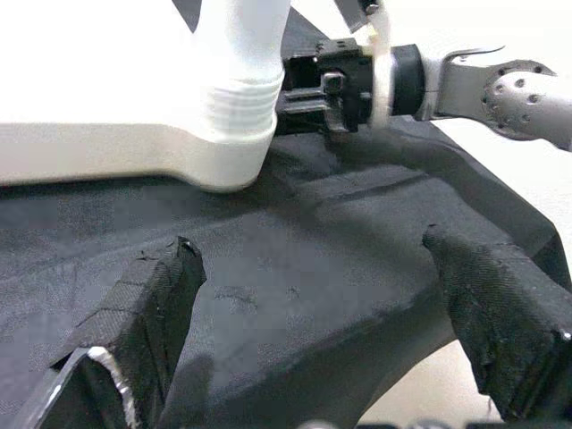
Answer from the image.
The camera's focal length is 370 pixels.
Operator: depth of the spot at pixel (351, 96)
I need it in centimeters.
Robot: 26.3 cm
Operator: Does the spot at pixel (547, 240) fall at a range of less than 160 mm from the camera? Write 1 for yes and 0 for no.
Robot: 0
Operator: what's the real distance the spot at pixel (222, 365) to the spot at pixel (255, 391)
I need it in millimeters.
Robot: 19 mm
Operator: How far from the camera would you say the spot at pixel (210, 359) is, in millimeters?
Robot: 168 mm
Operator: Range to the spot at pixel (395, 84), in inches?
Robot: 10.4 in
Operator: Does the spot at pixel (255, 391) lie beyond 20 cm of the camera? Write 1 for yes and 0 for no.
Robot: 0
